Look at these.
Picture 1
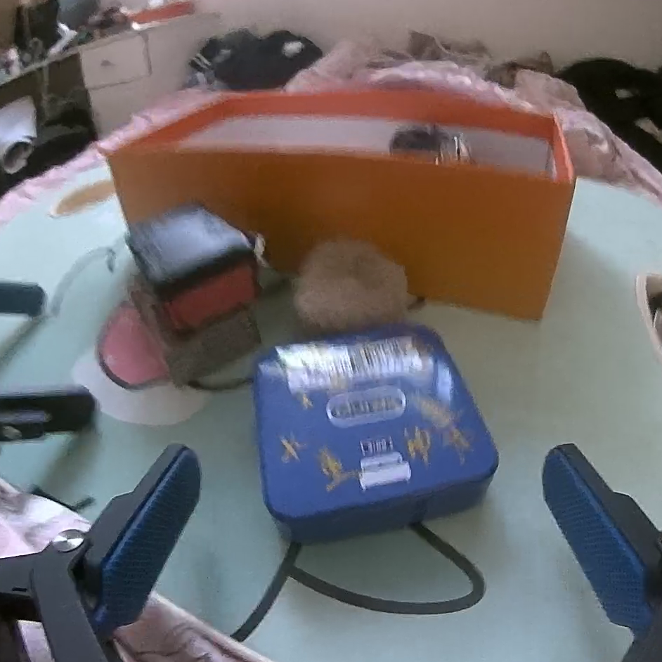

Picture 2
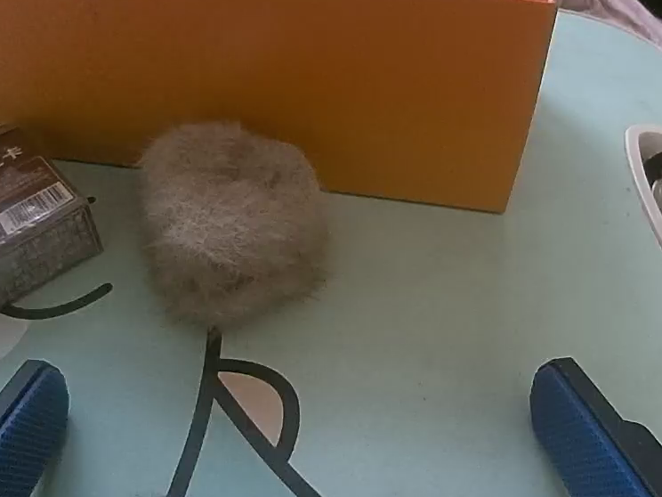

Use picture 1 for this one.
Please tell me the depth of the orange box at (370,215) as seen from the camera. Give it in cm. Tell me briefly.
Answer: Roughly 17.1 centimeters from the viewpoint.
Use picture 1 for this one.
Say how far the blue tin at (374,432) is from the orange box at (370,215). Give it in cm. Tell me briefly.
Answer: Close to 9.2 centimeters.
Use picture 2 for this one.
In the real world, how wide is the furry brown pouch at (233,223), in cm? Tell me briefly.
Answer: It's about 4.5 centimeters across.
